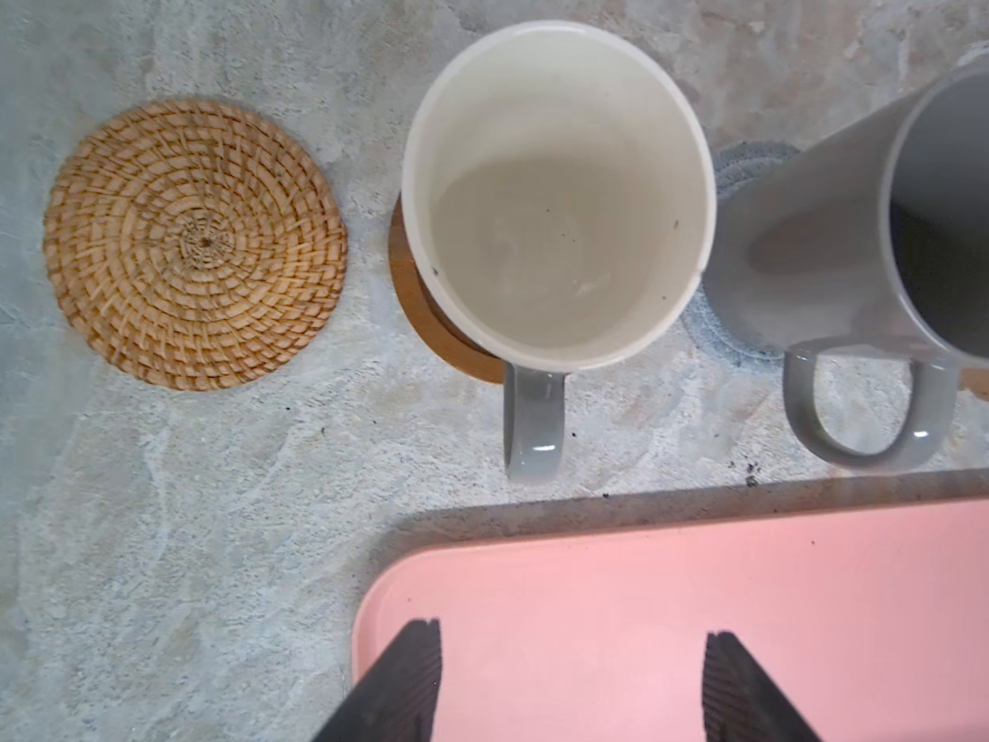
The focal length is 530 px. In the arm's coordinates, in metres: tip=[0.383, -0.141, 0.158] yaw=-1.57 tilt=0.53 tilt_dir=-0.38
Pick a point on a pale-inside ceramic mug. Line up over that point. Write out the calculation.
Pale-inside ceramic mug: at (600, 125)
Where the gripper would land: (495, 469)
Gap right in the picture ≈ 0.024 m
Gap up in the picture ≈ 0.114 m
Picture right, in the arm's axes = (cos(yaw), sin(yaw)) = (cos(-1.57), sin(-1.57)) = (0.001, -1.000)
Picture up, in the arm's axes = (-sin(yaw), cos(yaw)) = (1.000, 0.001)
Move = gap right × picture right + gap up × picture up = 0.024 × (0.001, -1.000) + 0.114 × (1.000, 0.001) = (0.114, -0.024) m
Goal = tip + move = (0.383, -0.141) + (0.114, -0.024) = (0.497, -0.165) m
Distance to move = √(0.114² + (-0.024)²) = 0.116 m
Lined up already (within 0.02 m)? 0.116 ≥ 0.02, so no
